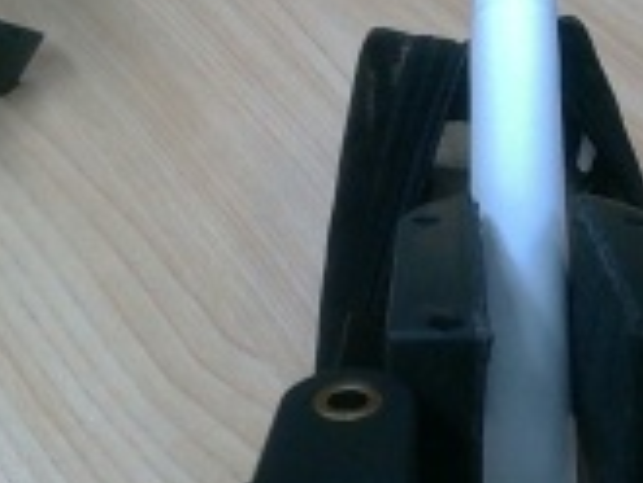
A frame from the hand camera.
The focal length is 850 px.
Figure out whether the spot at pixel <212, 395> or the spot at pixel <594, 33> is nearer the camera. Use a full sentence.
Of the spot at pixel <594, 33> and the spot at pixel <212, 395>, the lower depth value goes to the spot at pixel <212, 395>.

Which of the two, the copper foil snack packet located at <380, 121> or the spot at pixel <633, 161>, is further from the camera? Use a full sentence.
I can't answer that: there isn't a copper foil snack packet in the photo.

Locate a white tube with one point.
<524, 216>

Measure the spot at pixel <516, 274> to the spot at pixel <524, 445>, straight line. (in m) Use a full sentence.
The Euclidean distance from the spot at pixel <516, 274> to the spot at pixel <524, 445> measures 0.021 metres.

